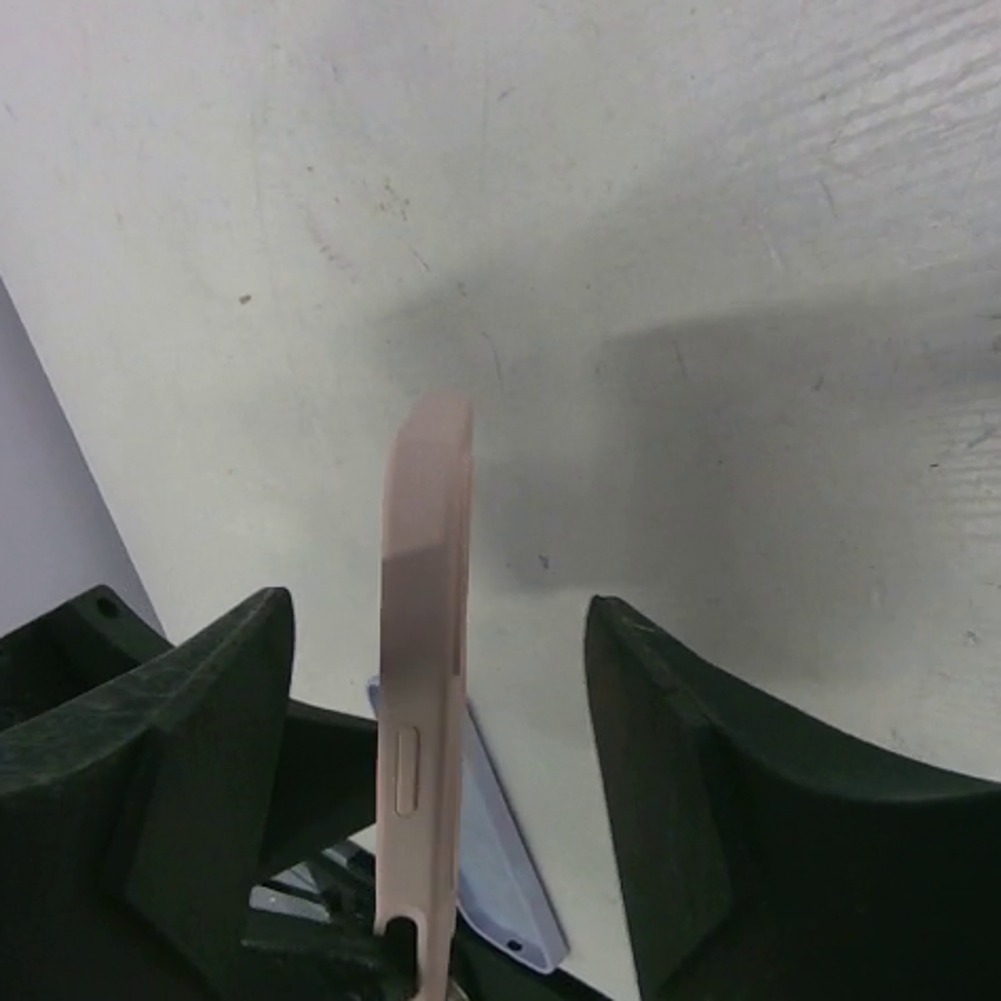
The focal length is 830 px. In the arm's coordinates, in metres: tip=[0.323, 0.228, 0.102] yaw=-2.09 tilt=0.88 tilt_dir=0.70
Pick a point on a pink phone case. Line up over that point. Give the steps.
Pink phone case: at (425, 554)
Spot straight below the gripper: (439, 608)
Error right in the image ≈ 0.004 m
Error up in the image ≈ 0.017 m
Image right, in the arm's axes = (cos(yaw), sin(yaw)) = (cos(-2.09), sin(-2.09)) = (-0.496, -0.868)
Image up, in the arm's axes = (-sin(yaw), cos(yaw)) = (0.868, -0.496)
Move = error right · image right + error up · image up = 0.004 · (-0.496, -0.868) + 0.017 · (0.868, -0.496) = (0.013, -0.012) m
Goal = tip + move = (0.323, 0.228) + (0.013, -0.012) = (0.336, 0.216) m
Length of the move = √(0.013² + (-0.012)²) = 0.018 m
Lined up before moving (within 0.02 m)? 0.018 < 0.02, so yes
